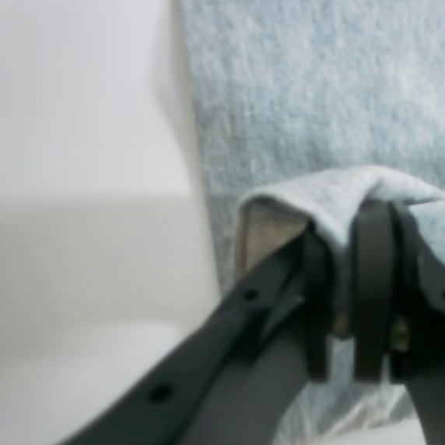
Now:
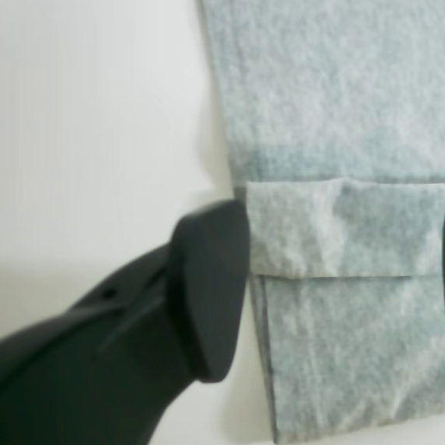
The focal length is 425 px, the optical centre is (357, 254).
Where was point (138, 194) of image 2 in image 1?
[69, 135]
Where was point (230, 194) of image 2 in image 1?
[193, 144]
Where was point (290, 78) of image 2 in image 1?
[274, 4]
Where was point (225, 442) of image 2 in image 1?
out of view
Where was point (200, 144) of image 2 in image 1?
[155, 76]
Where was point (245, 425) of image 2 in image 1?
hidden
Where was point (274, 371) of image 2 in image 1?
hidden
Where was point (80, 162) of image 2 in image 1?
out of view
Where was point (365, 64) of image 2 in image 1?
out of view
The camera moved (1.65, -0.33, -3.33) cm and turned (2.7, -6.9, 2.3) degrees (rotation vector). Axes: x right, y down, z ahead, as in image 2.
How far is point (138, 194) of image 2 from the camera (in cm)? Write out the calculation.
Match in image 1: (69, 135)
Lens distortion: small
With the camera's turn undone = (69, 135) rotated by (-2.7, 6.9, -2.3) degrees = (137, 173)
Disparity in y = 173 - 194 = -21 px
Pixels from centre = 173 - 254 = -81 px
Depth = (focal length * move down - pixels from centre * move ahead) / disparity = (425 * (-0.33) - (-81) * (-3.33)) / (-21) = (-140.25 - 269.73) / (-21) = -409.98 / (-21) = 19.5 cm
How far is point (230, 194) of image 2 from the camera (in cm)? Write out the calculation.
Match in image 1: (193, 144)
Lens distortion: small
With the camera's turn undone = (193, 144) rotated by (-2.7, 6.9, -2.3) degrees = (247, 174)
Disparity in y = 174 - 194 = -20 px
Pixels from centre = 174 - 254 = -80 px
Depth = (focal length * move down - pixels from centre * move ahead) / disparity = (425 * (-0.33) - (-80) * (-3.33)) / (-20) = (-140.25 - 266.4) / (-20) = -406.65 / (-20) = 20.3 cm
